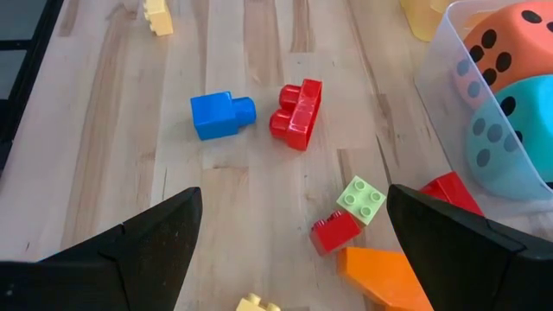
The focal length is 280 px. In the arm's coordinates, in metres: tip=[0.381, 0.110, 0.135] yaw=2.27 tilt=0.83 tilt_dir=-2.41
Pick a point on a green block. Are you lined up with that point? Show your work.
Green block: pixel (361, 199)
Going straight down, the gripper lands at: (295, 251)
Gap right in the picture ≈ 0.057 m
Gap up in the picture ≈ 0.040 m
Picture right, in the arm's axes = (cos(yaw), sin(yaw)) = (cos(2.27), sin(2.27)) = (-0.644, 0.765)
Picture up, in the arm's axes = (-sin(yaw), cos(yaw)) = (-0.765, -0.644)
Move = gap right × picture right + gap up × picture up = 0.057 × (-0.644, 0.765) + 0.040 × (-0.765, -0.644) = (-0.067, 0.018) m
Goal = tip + move = (0.381, 0.110) + (-0.067, 0.018) = (0.314, 0.128) m
Length of the move = √((-0.067)² + 0.018²) = 0.069 m
Lined up (within 0.02 m)? 0.069 ≥ 0.02, so no
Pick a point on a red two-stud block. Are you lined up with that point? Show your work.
Red two-stud block: pixel (446, 188)
Going straight down, the gripper lands at: (295, 251)
Gap right in the picture ≈ 0.127 m
Gap up in the picture ≈ 0.046 m
Picture right, in the arm's axes = (cos(yaw), sin(yaw)) = (cos(2.27), sin(2.27)) = (-0.644, 0.765)
Picture up, in the arm's axes = (-sin(yaw), cos(yaw)) = (-0.765, -0.644)
Move = gap right × picture right + gap up × picture up = 0.127 × (-0.644, 0.765) + 0.046 × (-0.765, -0.644) = (-0.117, 0.068) m
Goal = tip + move = (0.381, 0.110) + (-0.117, 0.068) = (0.264, 0.178) m
Length of the move = √((-0.117)² + 0.068²) = 0.135 m
Lined up (within 0.02 m)? 0.135 ≥ 0.02, so no
